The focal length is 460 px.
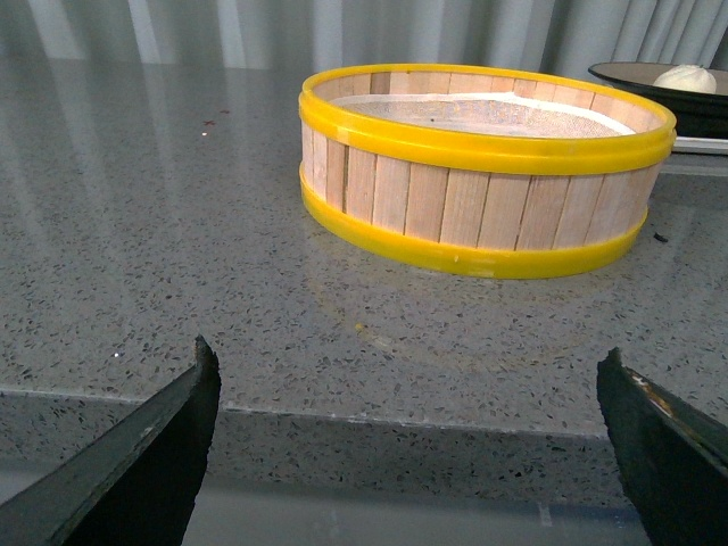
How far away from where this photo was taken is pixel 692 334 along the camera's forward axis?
0.191 metres

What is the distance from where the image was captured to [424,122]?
36.5 centimetres

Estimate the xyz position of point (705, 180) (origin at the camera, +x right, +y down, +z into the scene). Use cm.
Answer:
(27.9, -8.1, 36.6)

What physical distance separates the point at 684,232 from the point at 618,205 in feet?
0.324

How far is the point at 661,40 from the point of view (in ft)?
2.209

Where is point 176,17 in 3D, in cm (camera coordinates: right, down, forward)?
(-29.5, -41.4, 71.0)

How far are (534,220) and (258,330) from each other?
0.428 ft

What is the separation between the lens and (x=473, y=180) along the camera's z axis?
0.197m

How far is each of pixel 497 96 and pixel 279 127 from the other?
20.3 cm

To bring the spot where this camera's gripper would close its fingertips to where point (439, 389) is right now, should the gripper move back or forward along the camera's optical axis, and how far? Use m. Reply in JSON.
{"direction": "forward", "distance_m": 0.057}

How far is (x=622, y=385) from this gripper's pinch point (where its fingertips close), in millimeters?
45

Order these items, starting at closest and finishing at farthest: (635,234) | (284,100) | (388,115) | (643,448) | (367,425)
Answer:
(643,448) → (367,425) → (635,234) → (388,115) → (284,100)

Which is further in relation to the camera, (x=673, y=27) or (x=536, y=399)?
(x=673, y=27)

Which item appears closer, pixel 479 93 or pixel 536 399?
pixel 536 399

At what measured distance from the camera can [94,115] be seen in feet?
1.496

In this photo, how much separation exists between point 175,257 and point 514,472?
0.179 meters

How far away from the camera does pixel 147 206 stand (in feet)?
0.910

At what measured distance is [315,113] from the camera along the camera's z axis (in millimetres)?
233

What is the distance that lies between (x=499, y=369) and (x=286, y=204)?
0.175 m

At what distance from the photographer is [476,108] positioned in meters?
0.376

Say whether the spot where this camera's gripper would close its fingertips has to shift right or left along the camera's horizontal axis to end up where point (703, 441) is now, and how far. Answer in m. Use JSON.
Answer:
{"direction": "right", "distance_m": 0.046}

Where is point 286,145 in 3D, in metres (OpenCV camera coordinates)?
(-0.067, -0.117, 0.393)

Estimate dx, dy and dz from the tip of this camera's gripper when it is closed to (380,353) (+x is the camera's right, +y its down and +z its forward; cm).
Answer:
(-0.2, 0.7, 7.1)

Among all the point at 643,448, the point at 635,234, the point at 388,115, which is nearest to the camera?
the point at 643,448

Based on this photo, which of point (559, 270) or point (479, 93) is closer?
point (559, 270)

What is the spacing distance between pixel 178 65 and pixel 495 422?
0.807m

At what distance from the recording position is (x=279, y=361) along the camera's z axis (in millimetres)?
167
